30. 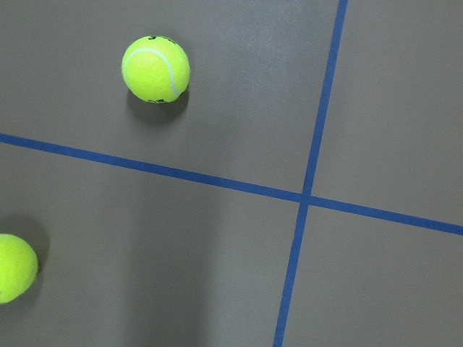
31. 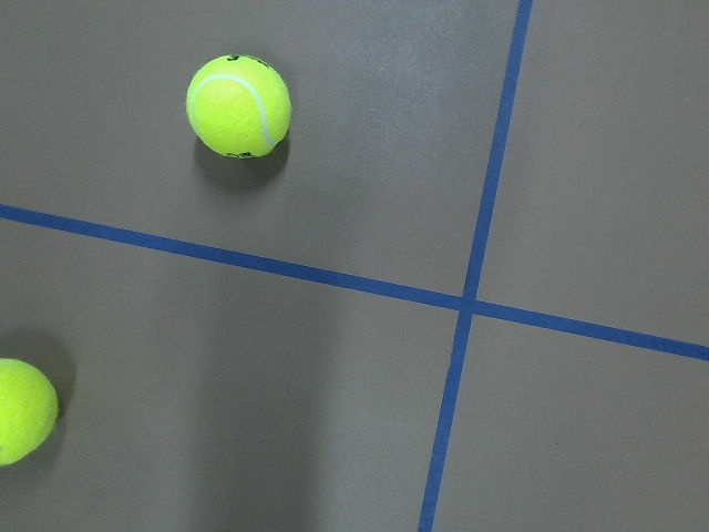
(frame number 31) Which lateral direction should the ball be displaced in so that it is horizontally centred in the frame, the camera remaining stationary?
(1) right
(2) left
1
